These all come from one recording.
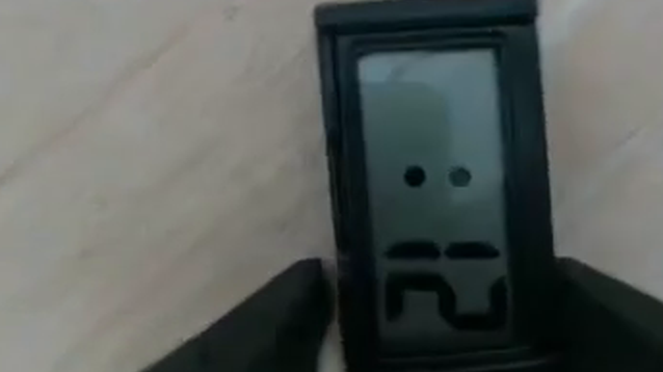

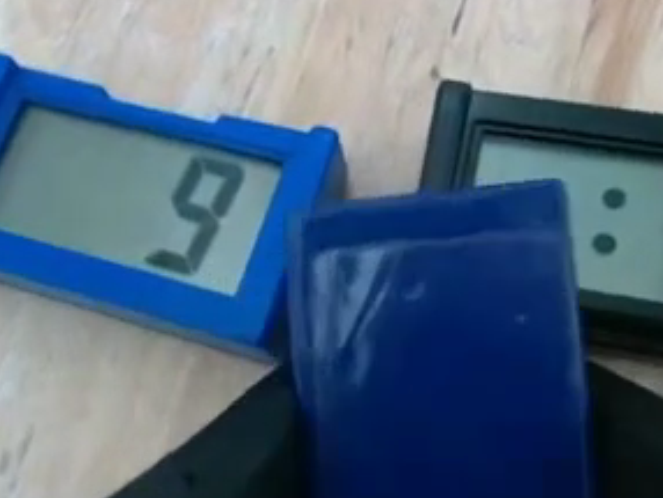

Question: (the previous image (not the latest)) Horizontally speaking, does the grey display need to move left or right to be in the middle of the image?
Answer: Left

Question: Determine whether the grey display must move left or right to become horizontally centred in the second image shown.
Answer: Right

